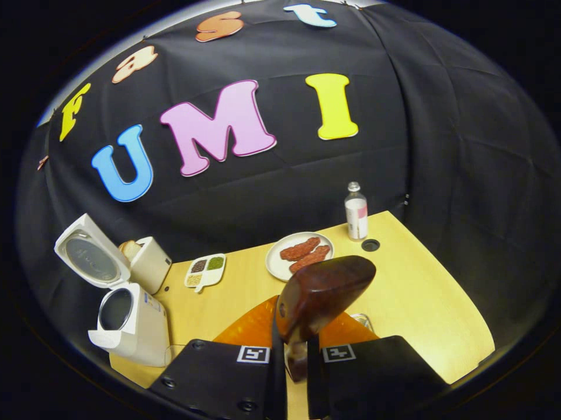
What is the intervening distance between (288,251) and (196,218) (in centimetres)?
39.7

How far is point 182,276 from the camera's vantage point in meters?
0.60

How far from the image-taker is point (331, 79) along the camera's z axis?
518 mm

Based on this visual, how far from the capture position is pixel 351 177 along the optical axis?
706 mm

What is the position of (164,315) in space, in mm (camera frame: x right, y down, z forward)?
(-346, 342, 382)

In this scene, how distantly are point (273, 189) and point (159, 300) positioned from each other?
640 mm

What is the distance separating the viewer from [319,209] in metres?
0.74

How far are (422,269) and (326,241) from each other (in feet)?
0.98

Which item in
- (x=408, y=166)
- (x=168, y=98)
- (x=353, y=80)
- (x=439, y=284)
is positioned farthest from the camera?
(x=408, y=166)

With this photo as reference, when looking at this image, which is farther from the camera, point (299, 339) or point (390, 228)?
point (390, 228)

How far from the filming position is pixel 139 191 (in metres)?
0.59

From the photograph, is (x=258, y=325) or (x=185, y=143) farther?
(x=185, y=143)

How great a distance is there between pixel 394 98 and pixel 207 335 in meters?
1.15

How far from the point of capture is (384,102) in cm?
56.7

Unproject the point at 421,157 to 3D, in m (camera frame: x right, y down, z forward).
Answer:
(0.606, -0.269, 0.615)

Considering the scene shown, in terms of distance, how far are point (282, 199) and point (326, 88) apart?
51.7 cm

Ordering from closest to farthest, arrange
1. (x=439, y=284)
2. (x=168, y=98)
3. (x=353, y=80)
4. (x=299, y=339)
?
(x=299, y=339) < (x=439, y=284) < (x=168, y=98) < (x=353, y=80)

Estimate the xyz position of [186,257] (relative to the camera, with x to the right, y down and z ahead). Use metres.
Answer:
(-0.433, 0.242, 0.759)

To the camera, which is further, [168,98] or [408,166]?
[408,166]

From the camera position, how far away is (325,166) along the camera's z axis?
672mm

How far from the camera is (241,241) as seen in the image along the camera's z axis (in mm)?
763

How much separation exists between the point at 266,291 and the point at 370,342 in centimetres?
44.3

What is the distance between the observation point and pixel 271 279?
494 millimetres
